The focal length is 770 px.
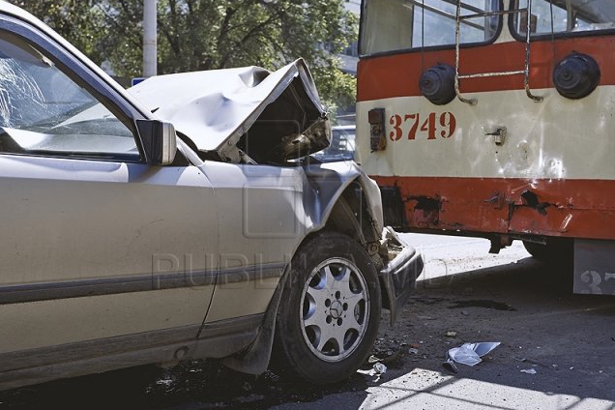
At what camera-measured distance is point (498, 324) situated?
18.9 feet

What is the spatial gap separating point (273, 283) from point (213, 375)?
0.84 m

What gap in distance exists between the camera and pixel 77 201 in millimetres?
2903

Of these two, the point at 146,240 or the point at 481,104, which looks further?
the point at 481,104

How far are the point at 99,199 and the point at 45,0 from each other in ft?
45.8

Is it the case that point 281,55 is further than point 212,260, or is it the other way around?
point 281,55

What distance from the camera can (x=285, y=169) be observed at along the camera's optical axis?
3935 millimetres

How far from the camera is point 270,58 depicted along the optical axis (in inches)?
822

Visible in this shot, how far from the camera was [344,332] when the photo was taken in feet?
13.5

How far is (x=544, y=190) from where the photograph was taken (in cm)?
600

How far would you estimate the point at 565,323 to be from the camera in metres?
5.82

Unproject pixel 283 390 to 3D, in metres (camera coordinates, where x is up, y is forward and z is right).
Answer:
(-0.96, 4.03, -0.12)

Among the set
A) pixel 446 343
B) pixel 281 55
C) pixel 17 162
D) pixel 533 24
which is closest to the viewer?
pixel 17 162

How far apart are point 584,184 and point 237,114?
124 inches

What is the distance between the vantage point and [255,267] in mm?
3629

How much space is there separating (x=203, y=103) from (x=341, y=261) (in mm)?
1105

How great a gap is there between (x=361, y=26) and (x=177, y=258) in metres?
4.46

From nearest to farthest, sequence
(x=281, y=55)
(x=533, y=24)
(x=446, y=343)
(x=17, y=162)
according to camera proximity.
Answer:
(x=17, y=162)
(x=446, y=343)
(x=533, y=24)
(x=281, y=55)

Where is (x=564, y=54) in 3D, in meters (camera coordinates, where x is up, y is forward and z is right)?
(1.13, 5.84, 1.93)

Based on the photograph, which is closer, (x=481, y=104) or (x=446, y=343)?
(x=446, y=343)

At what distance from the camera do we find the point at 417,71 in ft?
21.8

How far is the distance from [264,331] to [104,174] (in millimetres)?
1201

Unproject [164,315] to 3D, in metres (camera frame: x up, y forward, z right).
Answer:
(-0.47, 3.29, -0.61)
